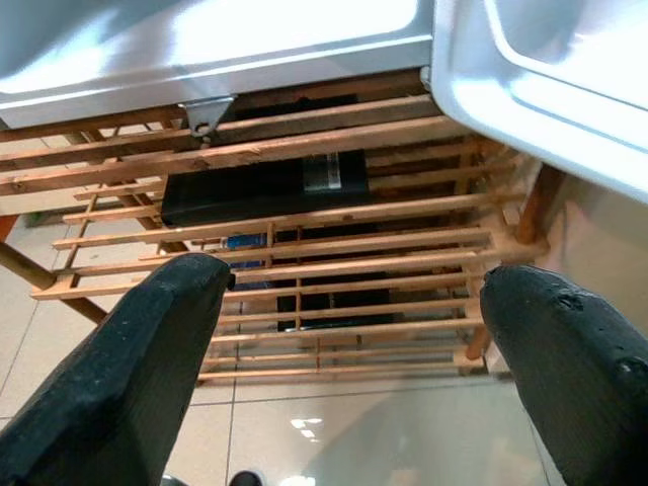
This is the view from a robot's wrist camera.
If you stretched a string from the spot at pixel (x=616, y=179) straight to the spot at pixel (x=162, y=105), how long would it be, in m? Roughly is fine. Just about 0.33 m.
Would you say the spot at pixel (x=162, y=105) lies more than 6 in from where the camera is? yes
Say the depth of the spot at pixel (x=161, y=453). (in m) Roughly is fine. 0.07 m, roughly.
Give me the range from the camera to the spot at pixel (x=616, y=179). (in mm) It's about 152 mm away.
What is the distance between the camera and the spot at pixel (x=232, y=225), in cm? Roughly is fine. It's 49 cm away.
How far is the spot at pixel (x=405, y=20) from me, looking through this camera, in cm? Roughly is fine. It's 29 cm away.
